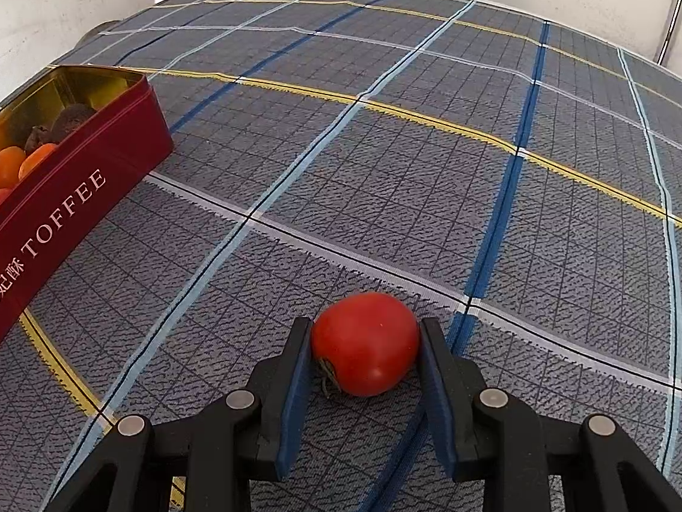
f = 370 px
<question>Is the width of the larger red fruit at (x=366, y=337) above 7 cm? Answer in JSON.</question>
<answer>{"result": false}</answer>
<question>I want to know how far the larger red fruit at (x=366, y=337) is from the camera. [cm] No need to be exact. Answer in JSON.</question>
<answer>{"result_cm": 10}</answer>
